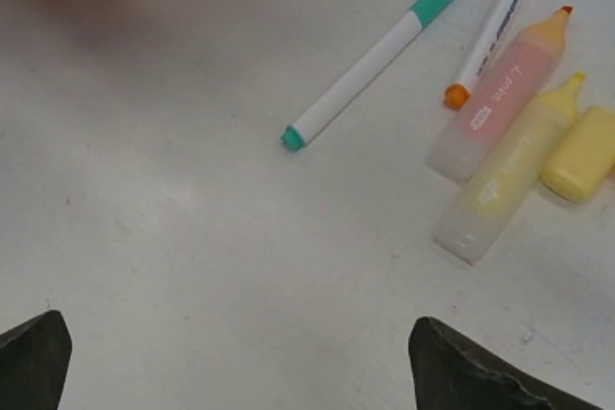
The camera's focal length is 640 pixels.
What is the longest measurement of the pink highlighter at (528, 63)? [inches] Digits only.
4.1
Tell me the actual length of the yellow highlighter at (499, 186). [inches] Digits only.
4.1
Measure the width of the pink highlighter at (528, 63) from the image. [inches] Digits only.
0.9
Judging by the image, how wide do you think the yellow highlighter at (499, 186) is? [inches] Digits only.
0.9
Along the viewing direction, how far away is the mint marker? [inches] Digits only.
12.4
